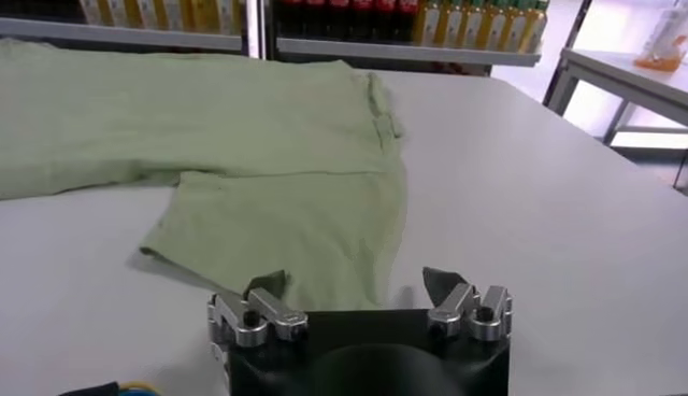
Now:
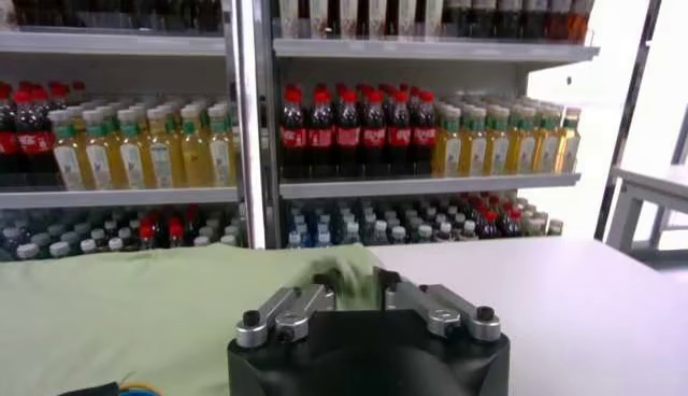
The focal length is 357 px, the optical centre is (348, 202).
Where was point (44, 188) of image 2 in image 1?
[68, 20]
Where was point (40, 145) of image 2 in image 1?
out of view
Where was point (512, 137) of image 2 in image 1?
[486, 13]
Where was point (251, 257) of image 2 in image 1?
[260, 63]
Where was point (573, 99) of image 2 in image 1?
out of view
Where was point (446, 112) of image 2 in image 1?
out of view
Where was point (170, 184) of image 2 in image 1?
[180, 28]
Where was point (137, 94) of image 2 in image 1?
out of view
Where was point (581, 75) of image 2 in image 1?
out of view
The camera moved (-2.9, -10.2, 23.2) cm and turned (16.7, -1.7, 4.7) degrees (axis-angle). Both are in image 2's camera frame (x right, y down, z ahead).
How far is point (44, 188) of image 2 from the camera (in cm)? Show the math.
Same point in image 1: (68, 20)
Lens distortion: small
Corrected for the turn = (68, 20) rotated by (-16.7, 1.7, -4.7) degrees = (99, 159)
Disparity in x = 99 - 44 = 55 px
Pixels from centre = 99 - 348 = -249 px
Depth = (focal length * move right - pixels from centre * move ahead) / disparity = (357 * (-2.9) - (-249) * 23.2) / 55 = (-1035.3 - (-5776.8)) / 55 = 4741.5 / 55 = 86.2 cm
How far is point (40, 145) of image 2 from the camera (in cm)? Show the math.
Same point in image 1: out of view, so can't triangulate
Depth ≈ 85.1 cm
